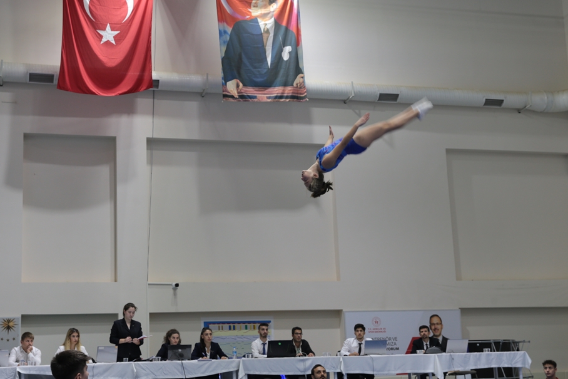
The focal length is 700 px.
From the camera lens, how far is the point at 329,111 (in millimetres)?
13401

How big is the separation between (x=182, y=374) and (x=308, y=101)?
6223 mm

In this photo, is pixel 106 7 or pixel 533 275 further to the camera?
pixel 533 275

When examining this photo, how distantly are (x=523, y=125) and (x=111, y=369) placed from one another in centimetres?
991

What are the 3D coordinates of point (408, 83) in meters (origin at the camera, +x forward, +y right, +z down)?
(13.96, 2.44, -2.08)

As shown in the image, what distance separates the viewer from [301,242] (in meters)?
13.0

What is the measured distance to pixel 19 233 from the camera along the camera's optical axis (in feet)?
37.0

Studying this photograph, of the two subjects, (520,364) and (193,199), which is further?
(193,199)

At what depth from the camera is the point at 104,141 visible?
1226cm

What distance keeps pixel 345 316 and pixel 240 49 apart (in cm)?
505

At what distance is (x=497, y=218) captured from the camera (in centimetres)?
1419

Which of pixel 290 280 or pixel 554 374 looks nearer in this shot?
pixel 554 374

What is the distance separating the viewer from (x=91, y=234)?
39.0 feet

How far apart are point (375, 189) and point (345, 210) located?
0.74m

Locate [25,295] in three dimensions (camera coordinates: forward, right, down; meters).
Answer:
(11.08, -4.15, 1.71)

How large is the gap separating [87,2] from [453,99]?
23.2ft

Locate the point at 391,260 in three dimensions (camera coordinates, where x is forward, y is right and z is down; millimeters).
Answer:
(13154, 1995, 1317)

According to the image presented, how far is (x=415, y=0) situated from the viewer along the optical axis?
14.3 m

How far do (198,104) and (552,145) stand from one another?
733 cm

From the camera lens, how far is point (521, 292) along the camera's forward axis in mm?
13755

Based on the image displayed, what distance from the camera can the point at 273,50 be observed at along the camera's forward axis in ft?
39.0
